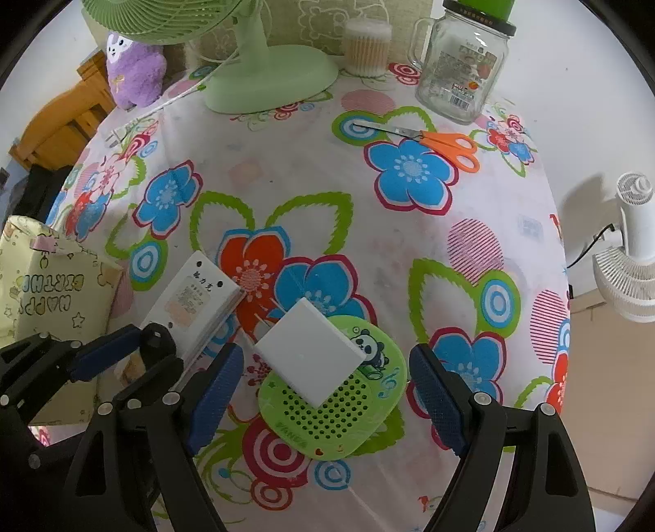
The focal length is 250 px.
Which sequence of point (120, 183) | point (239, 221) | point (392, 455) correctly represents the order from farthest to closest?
point (120, 183), point (239, 221), point (392, 455)

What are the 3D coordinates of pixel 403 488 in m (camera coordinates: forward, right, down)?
(0.124, 0.054, 0.144)

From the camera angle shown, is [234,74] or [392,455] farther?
[234,74]

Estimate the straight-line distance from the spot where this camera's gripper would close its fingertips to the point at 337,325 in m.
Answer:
0.025

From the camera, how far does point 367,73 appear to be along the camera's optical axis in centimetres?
23.6

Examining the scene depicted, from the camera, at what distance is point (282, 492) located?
0.126 metres

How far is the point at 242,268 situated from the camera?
6.76 inches

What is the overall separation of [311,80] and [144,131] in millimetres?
235

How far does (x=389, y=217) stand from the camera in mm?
179

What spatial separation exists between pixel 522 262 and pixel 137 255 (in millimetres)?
335

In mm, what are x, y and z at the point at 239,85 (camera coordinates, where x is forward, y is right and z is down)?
(216, -100, -227)

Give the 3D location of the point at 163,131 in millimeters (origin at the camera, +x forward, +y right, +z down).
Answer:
(227, -203, -187)

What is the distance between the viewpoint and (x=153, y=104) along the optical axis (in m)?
0.258

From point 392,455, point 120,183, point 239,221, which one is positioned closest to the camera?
point 392,455

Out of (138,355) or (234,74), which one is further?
(234,74)

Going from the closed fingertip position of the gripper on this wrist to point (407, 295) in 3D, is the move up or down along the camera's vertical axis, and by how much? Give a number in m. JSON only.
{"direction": "up", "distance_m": 0.026}

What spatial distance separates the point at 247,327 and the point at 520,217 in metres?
0.251

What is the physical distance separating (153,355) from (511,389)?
9.77 inches

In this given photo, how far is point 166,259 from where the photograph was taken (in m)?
0.176

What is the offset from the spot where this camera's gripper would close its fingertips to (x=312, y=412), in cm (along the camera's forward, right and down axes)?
(0.7, -0.9, 4.3)

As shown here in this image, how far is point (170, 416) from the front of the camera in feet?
0.198

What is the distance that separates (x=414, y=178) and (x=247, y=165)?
14.4 centimetres

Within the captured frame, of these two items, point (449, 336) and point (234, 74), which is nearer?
point (449, 336)

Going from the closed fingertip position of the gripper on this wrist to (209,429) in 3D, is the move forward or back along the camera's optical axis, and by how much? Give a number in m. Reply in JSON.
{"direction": "back", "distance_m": 0.058}

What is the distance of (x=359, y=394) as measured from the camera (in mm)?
139

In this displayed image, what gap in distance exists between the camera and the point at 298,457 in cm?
13.5

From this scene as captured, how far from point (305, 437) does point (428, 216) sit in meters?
0.177
